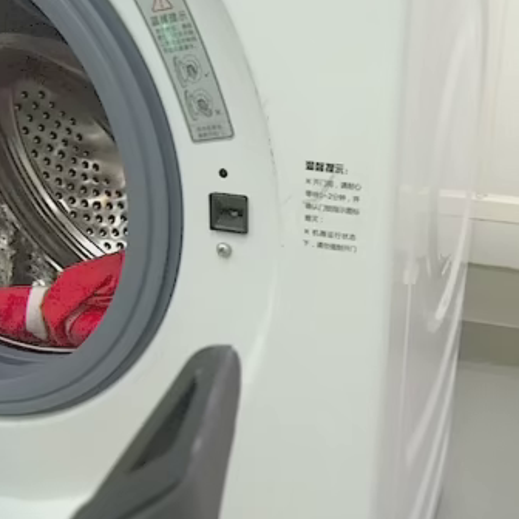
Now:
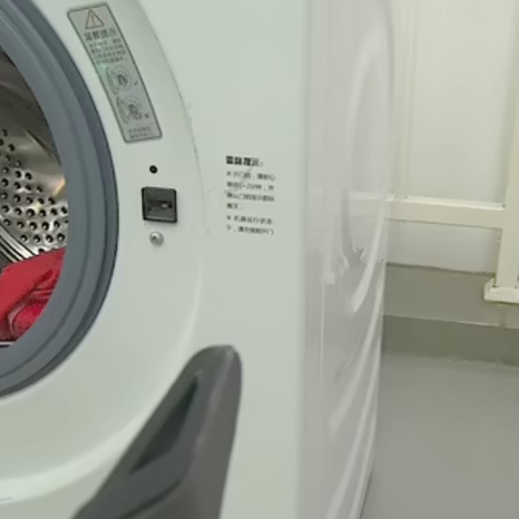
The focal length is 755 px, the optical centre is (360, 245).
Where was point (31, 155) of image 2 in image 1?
[99, 144]
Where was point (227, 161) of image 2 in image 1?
[307, 167]
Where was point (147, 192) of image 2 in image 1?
[215, 198]
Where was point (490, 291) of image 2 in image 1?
out of view
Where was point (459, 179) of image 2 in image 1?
out of view
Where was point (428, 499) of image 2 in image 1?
out of view
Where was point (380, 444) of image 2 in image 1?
[451, 460]
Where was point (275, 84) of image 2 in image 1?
[368, 79]
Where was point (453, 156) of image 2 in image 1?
out of view
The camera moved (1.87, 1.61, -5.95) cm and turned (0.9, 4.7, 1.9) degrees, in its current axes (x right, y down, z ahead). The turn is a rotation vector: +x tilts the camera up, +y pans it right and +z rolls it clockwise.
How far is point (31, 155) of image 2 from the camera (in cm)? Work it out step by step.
In image 1: (99, 144)
Lens distortion: small
Without the rotation = (99, 144) rotated by (-0.9, -4.7, -1.9) degrees = (25, 163)
Shift in y = 163 − 155 = 8 px, too small to triangulate
Depth ≈ 84.4 cm
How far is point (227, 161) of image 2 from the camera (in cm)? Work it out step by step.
In image 1: (307, 167)
Lens distortion: small
Without the rotation = (307, 167) rotated by (-0.9, -4.7, -1.9) degrees = (242, 181)
Shift in y = 181 − 161 = 20 px
Pixels from centre = 181 − 245 = -64 px
Depth = (focal length × move down − pixels from centre × move ahead) ÷ shift = (755 × 1.61 − (-64) × (-5.95)) ÷ 20 = (1215.55 − 380.8) ÷ 20 = 834.75 ÷ 20 = 41.7 cm
